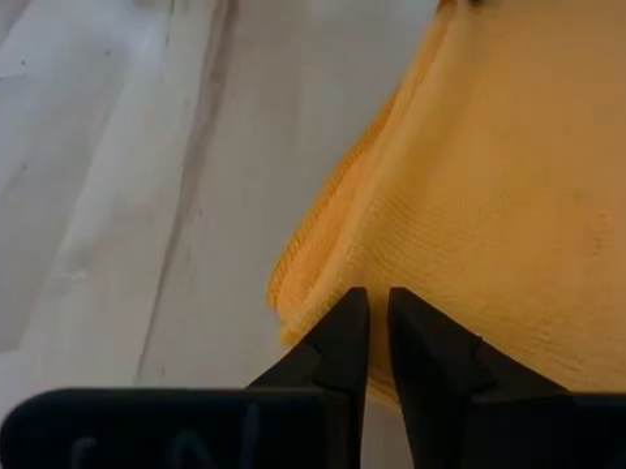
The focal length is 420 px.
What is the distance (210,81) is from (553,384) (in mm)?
189

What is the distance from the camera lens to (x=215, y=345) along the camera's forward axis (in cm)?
13.2

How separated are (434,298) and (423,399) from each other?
0.047 metres

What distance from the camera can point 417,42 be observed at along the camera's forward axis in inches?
7.26

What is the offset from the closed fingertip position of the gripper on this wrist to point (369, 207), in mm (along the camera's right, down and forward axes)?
(-1, -28, 23)

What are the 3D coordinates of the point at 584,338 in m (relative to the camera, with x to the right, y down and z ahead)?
(0.072, 0.027, 0.105)

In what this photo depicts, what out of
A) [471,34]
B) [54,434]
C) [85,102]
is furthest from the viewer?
[85,102]

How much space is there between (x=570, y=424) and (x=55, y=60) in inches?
11.07

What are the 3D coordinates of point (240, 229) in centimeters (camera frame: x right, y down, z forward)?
(-2.5, -0.2, 15.2)

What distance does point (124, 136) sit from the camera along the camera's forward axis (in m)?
0.193

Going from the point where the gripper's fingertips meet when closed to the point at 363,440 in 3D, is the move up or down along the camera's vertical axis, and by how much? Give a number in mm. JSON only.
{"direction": "down", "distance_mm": 34}

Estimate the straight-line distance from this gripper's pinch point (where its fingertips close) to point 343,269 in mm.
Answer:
21

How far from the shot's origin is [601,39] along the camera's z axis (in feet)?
0.483

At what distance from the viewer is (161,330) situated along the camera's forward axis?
0.456 feet

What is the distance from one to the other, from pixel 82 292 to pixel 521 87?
0.172 meters

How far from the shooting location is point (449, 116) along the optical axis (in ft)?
0.480

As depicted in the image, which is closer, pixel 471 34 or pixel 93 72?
pixel 471 34

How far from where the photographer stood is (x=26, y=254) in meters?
0.169

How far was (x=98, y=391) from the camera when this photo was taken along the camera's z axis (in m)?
0.037

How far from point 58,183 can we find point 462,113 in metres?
0.166

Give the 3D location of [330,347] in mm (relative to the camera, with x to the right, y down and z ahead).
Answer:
(3, 19, 72)

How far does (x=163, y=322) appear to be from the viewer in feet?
0.460

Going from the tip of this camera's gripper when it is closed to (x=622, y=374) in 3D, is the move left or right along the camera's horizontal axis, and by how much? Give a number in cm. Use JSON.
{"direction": "right", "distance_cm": 5.9}

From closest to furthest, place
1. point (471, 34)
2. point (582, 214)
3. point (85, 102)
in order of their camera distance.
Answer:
point (582, 214), point (471, 34), point (85, 102)

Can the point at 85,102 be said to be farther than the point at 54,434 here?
Yes
